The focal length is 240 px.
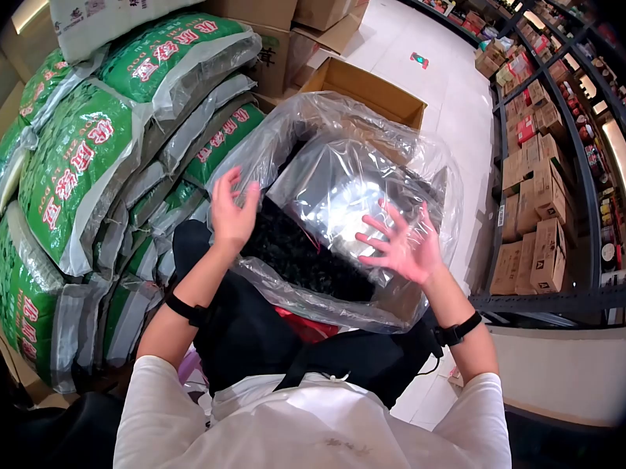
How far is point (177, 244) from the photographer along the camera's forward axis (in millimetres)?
494

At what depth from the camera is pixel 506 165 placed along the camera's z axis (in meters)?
1.147

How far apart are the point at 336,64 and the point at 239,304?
85.9 cm

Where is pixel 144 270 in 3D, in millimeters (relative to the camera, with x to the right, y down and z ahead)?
(-547, 118, 634)

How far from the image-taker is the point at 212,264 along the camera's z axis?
353 mm

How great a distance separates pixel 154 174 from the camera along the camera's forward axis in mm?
511

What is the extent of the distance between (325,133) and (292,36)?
364 mm

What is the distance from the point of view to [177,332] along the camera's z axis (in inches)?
11.53

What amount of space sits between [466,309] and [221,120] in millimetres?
811

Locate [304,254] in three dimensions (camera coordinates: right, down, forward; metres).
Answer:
(-0.028, 0.064, 0.780)

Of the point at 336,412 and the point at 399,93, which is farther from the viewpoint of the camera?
the point at 399,93

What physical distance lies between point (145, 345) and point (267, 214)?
1.789 ft

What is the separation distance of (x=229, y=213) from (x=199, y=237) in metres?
0.209

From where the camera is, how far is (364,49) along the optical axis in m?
1.380

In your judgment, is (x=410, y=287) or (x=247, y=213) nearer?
(x=247, y=213)

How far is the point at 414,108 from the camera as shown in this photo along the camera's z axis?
2.488ft

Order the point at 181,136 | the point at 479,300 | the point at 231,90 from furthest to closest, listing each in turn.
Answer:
the point at 479,300
the point at 231,90
the point at 181,136

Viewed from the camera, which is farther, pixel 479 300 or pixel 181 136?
pixel 479 300

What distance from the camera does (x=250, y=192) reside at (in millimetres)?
385

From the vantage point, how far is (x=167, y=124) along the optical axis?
44.9 centimetres

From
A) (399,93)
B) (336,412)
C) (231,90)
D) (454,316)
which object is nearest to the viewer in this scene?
(336,412)

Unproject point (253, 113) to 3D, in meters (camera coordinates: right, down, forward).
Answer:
(-0.211, -0.433, 0.762)

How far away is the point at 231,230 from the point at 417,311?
0.423 metres
